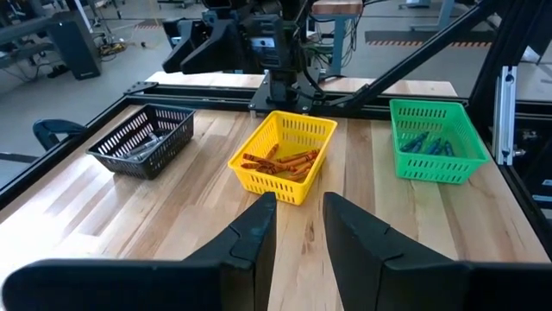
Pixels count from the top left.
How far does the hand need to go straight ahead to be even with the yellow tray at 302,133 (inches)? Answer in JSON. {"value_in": 14.1}
